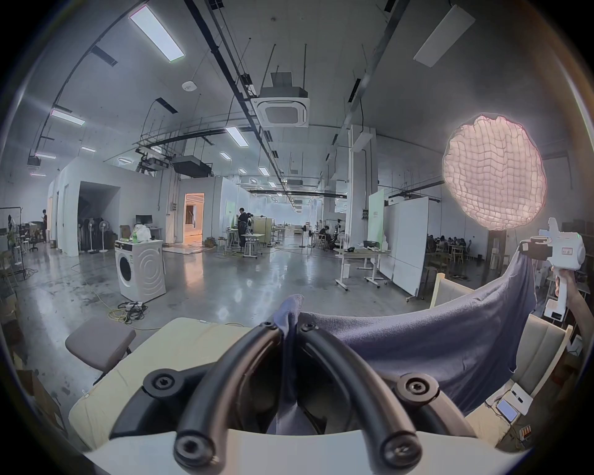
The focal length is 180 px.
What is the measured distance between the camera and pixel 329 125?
5565 mm

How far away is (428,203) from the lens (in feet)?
7.521

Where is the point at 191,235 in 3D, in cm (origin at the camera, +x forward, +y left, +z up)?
(666.7, 449.9, 12.0)

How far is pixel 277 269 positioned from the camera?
4.356m

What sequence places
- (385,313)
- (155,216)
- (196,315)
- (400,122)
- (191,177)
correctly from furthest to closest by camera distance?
(191,177)
(155,216)
(400,122)
(385,313)
(196,315)

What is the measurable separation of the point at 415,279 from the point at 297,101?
3.640m

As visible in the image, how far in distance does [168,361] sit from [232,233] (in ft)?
20.382

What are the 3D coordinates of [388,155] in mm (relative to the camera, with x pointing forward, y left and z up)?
(6120, -3759, 3424)

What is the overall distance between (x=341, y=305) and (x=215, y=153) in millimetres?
7501

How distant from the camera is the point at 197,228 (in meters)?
6.685

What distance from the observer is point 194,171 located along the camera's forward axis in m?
5.862

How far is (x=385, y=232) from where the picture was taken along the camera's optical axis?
4.011 metres

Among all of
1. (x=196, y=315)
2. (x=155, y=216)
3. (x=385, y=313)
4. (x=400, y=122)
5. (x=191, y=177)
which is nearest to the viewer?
(x=196, y=315)

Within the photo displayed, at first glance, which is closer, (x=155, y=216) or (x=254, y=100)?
(x=254, y=100)

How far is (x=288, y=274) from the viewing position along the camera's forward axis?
13.083 ft

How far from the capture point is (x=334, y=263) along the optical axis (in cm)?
515.5

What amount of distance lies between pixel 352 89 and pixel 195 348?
579.4 cm

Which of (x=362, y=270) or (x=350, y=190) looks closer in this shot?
(x=362, y=270)

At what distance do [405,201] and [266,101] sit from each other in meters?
3.211

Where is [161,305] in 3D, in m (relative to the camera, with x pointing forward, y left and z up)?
(1.785, 1.823, -0.909)

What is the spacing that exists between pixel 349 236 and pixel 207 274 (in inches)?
183.19

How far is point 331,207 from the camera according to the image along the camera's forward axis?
23.569ft

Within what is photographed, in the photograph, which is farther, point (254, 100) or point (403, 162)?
point (403, 162)
